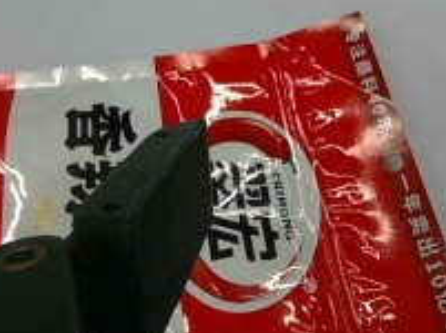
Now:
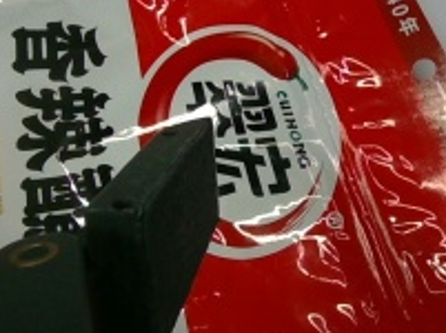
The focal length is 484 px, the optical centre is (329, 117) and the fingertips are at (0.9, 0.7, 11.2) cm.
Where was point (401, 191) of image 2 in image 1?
[364, 265]
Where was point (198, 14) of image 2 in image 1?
[213, 101]
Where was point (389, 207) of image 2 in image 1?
[353, 278]
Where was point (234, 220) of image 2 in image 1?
[229, 279]
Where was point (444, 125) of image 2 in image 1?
[404, 212]
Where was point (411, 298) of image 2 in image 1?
out of view
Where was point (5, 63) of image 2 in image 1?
[60, 140]
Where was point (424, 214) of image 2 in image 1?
[380, 286]
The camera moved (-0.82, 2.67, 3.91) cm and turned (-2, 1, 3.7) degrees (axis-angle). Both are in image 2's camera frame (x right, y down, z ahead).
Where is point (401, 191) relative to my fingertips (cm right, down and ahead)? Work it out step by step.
In image 1: (364, 265)
Lens distortion: small
With the camera's turn undone = (364, 265) rotated by (2, -1, -3.7) degrees = (364, 244)
Shift in y = 244 - 191 = 53 px
Pixels from centre = 244 - 117 = 127 px
Depth = (focal length · move down - pixels from centre · move ahead) / shift = (484 · 2.67 - 127 · 3.91) / 53 = (1292.28 - 496.57) / 53 = 795.71 / 53 = 15.0 cm
Right of the camera = (x - centre x) · depth / focal length = (401 - 329) · 15.0 / 484 = 2.2 cm
Down from the camera = (y - centre y) · depth / focal length = (191 - 117) · 15.0 / 484 = 2.3 cm
Offset = (right, down, depth) - fingertips = (2.2, 2.3, 15.0) - (0.9, 0.7, 11.2) = (1.3, 1.6, 3.8) cm
Between the fingers? no
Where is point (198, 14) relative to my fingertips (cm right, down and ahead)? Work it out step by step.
In image 1: (213, 101)
Lens distortion: small
With the camera's turn undone = (213, 101) rotated by (2, -1, -3.7) degrees = (203, 92)
Shift in y = 92 - 14 = 78 px
Pixels from centre = 92 - 117 = -25 px
Depth = (focal length · move down - pixels from centre · move ahead) / shift = (484 · 2.67 - (-25) · 3.91) / 78 = (1292.28 - (-97.75)) / 78 = 1390.03 / 78 = 17.8 cm
Right of the camera = (x - centre x) · depth / focal length = (198 - 329) · 17.8 / 484 = -4.8 cm
Down from the camera = (y - centre y) · depth / focal length = (14 - 117) · 17.8 / 484 = -3.8 cm
Offset = (right, down, depth) - fingertips = (-4.8, -3.8, 17.8) - (0.9, 0.7, 11.2) = (-5.7, -4.5, 6.6) cm
Between the fingers? no
